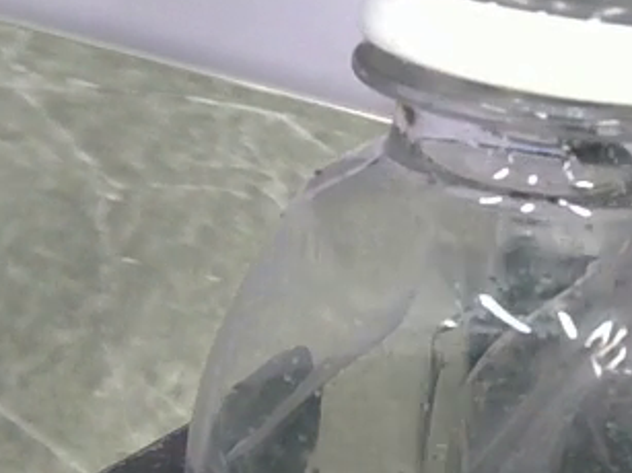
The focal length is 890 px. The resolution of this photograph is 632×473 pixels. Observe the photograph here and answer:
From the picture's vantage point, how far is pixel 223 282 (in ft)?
2.417

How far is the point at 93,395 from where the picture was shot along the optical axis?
651 mm

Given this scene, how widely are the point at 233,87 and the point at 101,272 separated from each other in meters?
0.275

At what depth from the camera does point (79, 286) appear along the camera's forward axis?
0.720m

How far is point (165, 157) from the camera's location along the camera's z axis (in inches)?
32.96

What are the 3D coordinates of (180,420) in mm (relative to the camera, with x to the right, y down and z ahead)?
(-92, 129, 641)

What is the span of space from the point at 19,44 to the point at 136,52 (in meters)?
0.108

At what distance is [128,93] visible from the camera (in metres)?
0.895

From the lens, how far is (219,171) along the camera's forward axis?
0.831 metres

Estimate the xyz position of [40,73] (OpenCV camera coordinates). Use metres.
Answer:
(-0.256, -0.154, 0.902)

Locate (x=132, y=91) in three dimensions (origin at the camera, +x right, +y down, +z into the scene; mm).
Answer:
(-171, -138, 899)

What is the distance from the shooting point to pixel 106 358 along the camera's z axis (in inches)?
26.55

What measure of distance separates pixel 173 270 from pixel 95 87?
9.69 inches

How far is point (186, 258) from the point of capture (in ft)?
2.470

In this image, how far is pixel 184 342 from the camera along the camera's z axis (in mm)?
691
